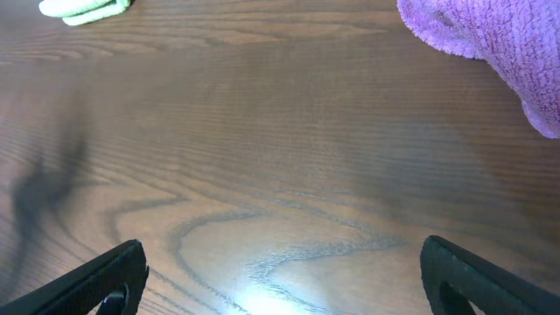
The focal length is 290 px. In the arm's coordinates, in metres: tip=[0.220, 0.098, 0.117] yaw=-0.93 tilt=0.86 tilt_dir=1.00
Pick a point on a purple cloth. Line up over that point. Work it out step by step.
Purple cloth: at (502, 31)
Where the gripper would land: (343, 263)
Gap right in the image ≈ 0.106 m
Gap up in the image ≈ 0.118 m
Image right, in the arm's axes = (cos(yaw), sin(yaw)) = (cos(-0.93), sin(-0.93)) = (0.598, -0.802)
Image up, in the arm's axes = (-sin(yaw), cos(yaw)) = (0.802, 0.598)
Move = gap right * image right + gap up * image up = 0.106 * (0.598, -0.802) + 0.118 * (0.802, 0.598) = (0.158, -0.014) m
New position = tip + move = (0.220, 0.098) + (0.158, -0.014) = (0.378, 0.084) m
Length of the move = sqrt(0.158^2 + (-0.014)^2) = 0.159 m
Lined up to begin with (within 0.02 m)? 0.159 >= 0.02, so no
